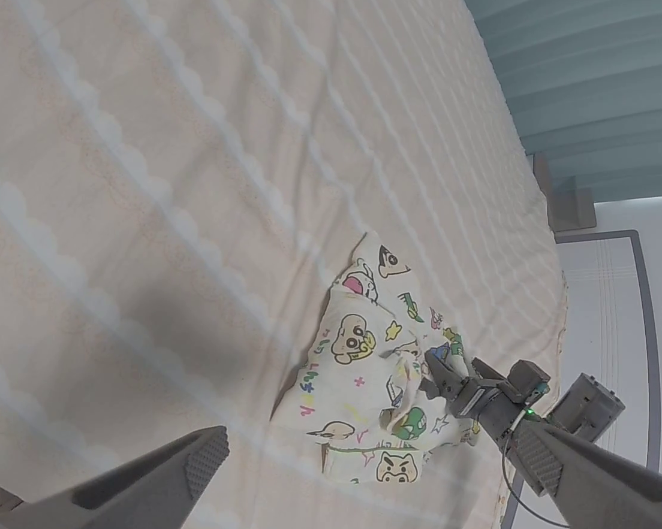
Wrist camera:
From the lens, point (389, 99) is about 41.2 cm away.
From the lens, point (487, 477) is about 55.6 cm away.
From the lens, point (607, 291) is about 98.9 cm away.
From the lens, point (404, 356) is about 30.1 cm away.
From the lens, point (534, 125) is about 126.6 cm away.
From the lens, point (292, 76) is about 28.9 cm away.
